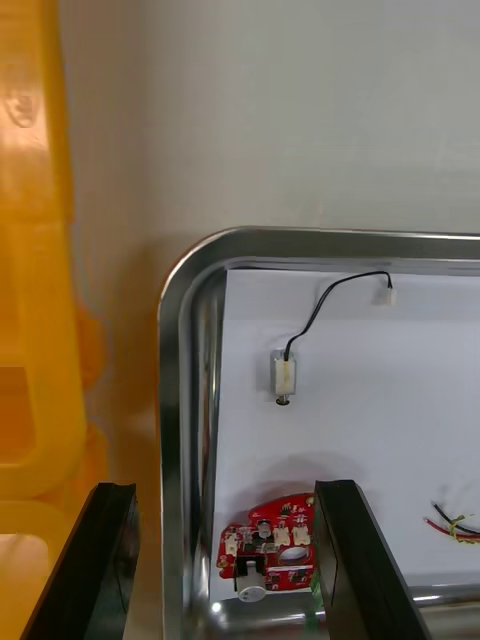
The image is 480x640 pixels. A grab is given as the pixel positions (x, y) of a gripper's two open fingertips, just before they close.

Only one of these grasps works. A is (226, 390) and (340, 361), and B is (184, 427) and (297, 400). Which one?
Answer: A

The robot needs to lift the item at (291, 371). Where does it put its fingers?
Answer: [[248, 367], [314, 375]]

